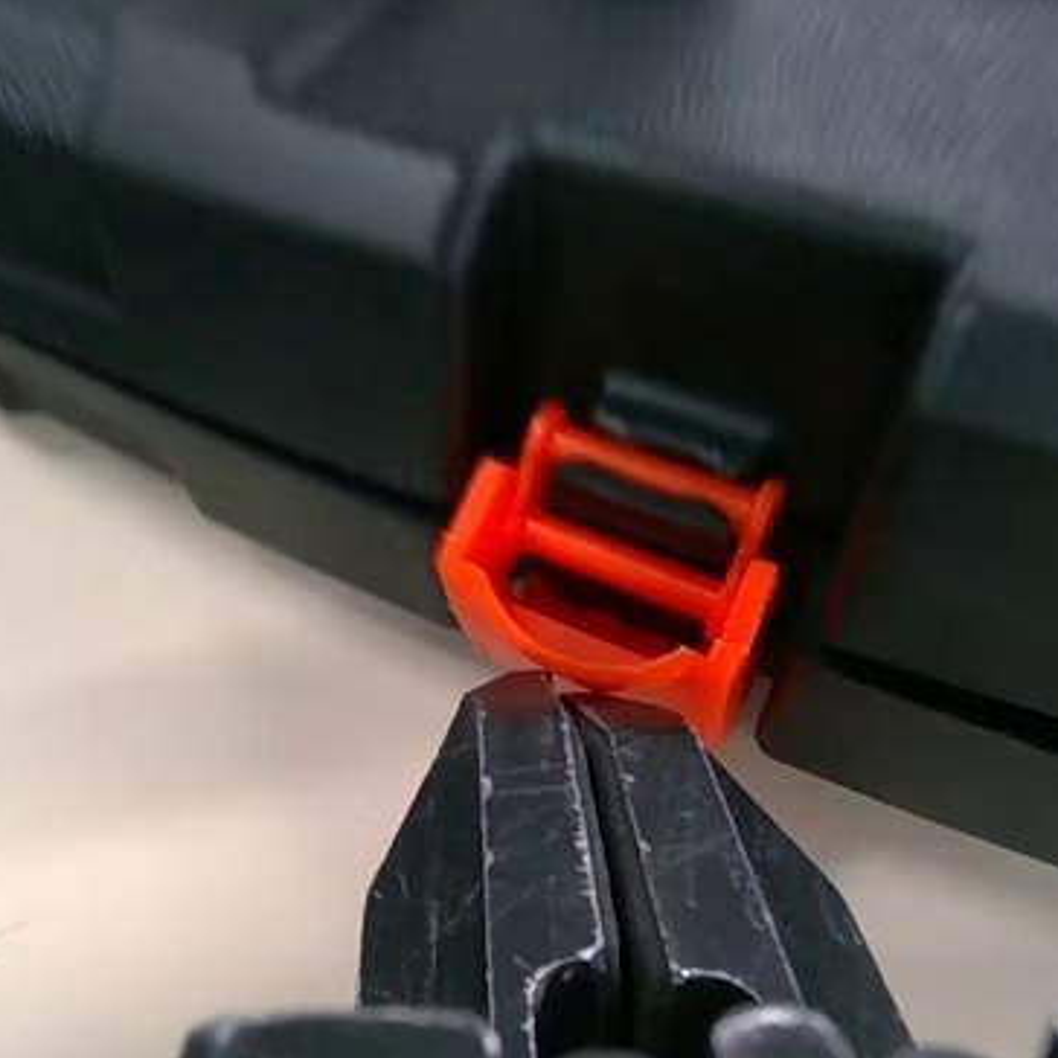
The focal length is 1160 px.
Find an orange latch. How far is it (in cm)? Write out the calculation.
Position in the image: (504, 530)
Opposite edges: (458, 513), (763, 617)
Size in the image = sqrt((763 - 458)**2 + (617 - 513)**2) = 322 px
Physical size ~ 2.8 cm
Depth = focal length * physical size / size in the image = 1160 * 2.8 / 322 = 10.1 cm
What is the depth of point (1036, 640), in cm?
9.1
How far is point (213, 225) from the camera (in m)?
0.100
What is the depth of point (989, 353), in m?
0.079
